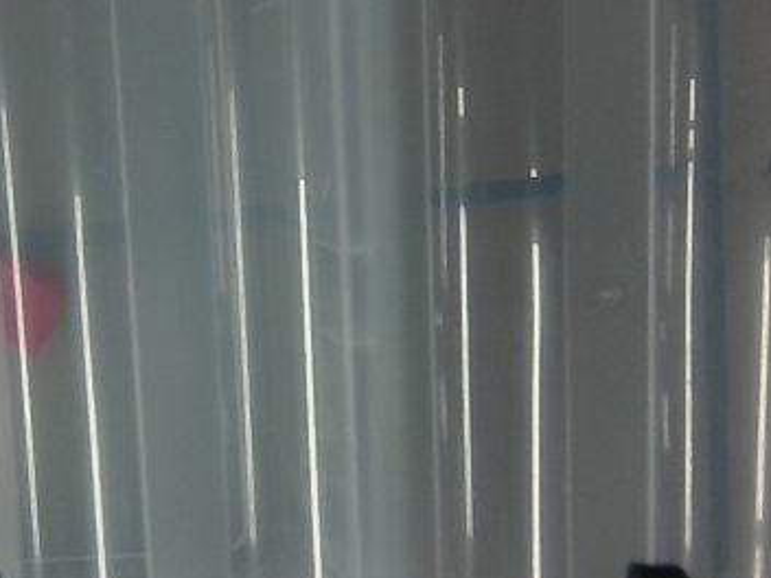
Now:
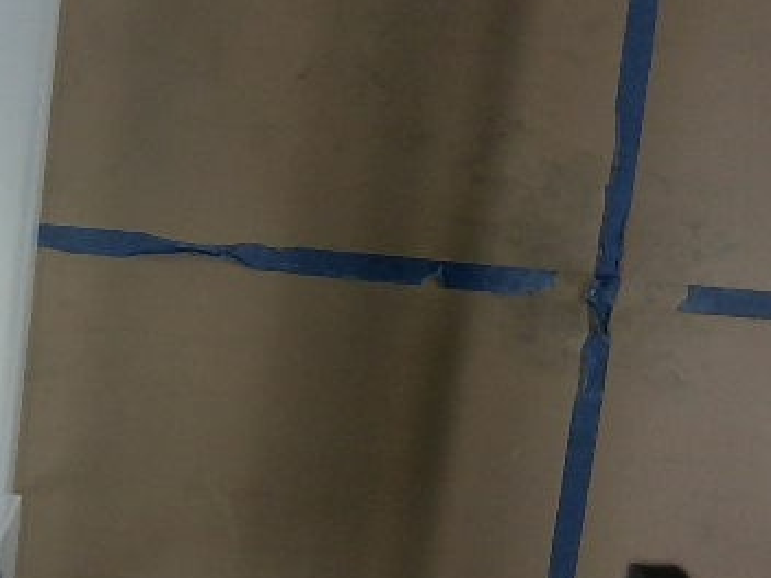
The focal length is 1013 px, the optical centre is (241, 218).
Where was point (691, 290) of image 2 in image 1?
[769, 159]
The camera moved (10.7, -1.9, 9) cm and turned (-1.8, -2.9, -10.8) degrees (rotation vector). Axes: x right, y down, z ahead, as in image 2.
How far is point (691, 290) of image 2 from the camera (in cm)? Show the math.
Match in image 1: (769, 159)
Lens distortion: small
Corrected for the turn = (769, 159) rotated by (1.8, 2.9, 10.8) degrees = (841, 233)
Parallax in x = 841 - 691 = 150 px
Pixels from centre = 841 - 241 = 600 px
Depth = (focal length * move right - pixels from centre * move ahead) / parallax = (1013 * 10.7 - 600 * 9) / 150 = (10839.1 - 5400) / 150 = 5439.1 / 150 = 36.3 cm
